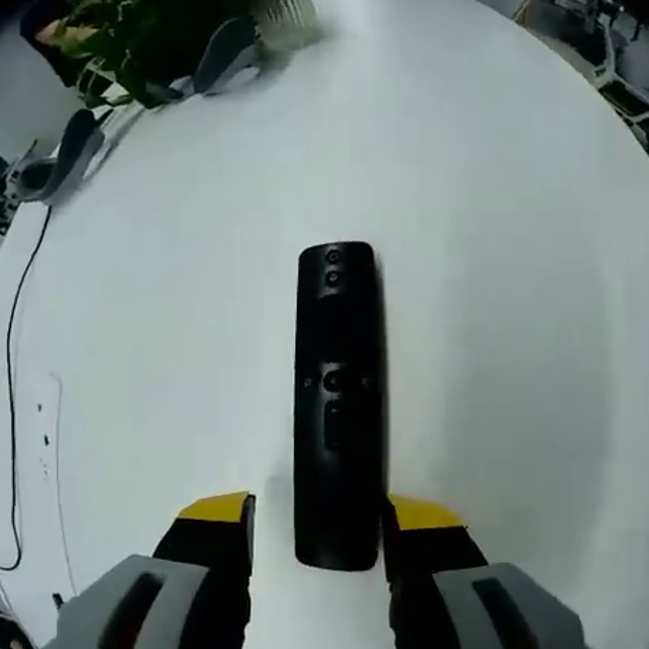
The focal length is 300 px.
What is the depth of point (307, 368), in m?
0.13
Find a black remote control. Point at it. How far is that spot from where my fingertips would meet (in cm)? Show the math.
Where the fingertips would meet: at (314, 460), depth: about 12.4 cm
Black remote control: at (340, 486), depth: about 11.6 cm
Ahead = object depth - fingertip depth = 11.6 - 12.4 = -0.8 cm
Right of the fingertips: about 1.1 cm
Down from the fingertips: about 0.9 cm
Distance = sqrt(ahead^2 + right^2 + down^2) = sqrt((-0.8)^2 + 1.1^2 + 0.9^2) = 1.6 cm
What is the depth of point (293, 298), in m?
0.16
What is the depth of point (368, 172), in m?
0.17
